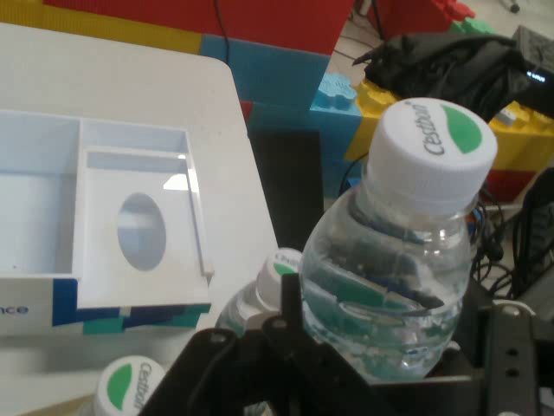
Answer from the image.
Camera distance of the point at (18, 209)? 51.5 centimetres.
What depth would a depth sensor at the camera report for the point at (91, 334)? 44.9 centimetres.
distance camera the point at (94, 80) 70.3 centimetres.
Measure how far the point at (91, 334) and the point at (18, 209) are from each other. 15.7 centimetres.
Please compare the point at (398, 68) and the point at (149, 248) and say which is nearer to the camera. The point at (149, 248).
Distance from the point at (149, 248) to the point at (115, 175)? 7.5 centimetres.
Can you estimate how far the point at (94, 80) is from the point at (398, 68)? 92.4 centimetres.
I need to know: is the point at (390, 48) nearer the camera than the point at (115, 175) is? No.
